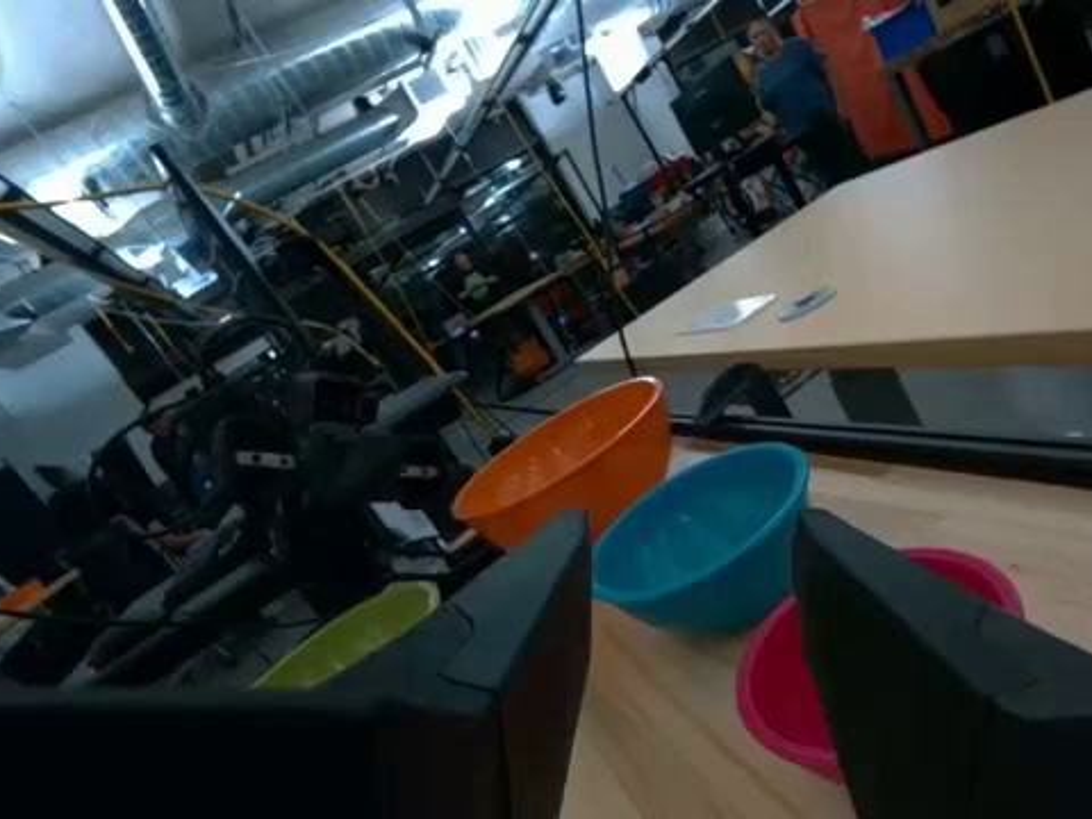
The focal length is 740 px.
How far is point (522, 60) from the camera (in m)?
5.300
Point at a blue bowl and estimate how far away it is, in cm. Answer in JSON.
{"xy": [672, 556], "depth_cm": 49.8}
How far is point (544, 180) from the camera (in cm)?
558.3
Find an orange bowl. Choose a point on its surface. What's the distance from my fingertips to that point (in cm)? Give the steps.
Where the fingertips would meet: pixel (694, 538), depth ≈ 10.9 cm
Orange bowl: pixel (615, 462), depth ≈ 58.3 cm
Ahead = object depth − fingertip depth = 58.3 − 10.9 = 47.4 cm
Right of the fingertips ≈ -1.6 cm
Down from the fingertips ≈ 2.1 cm
Straight-line distance = √(ahead² + right² + down²) = √(47.4² + (-1.6)² + 2.1²) = 47.5 cm
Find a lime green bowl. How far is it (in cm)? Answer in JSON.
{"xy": [328, 640], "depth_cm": 61.1}
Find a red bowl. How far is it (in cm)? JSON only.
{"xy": [779, 701], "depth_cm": 31.5}
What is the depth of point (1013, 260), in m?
0.645
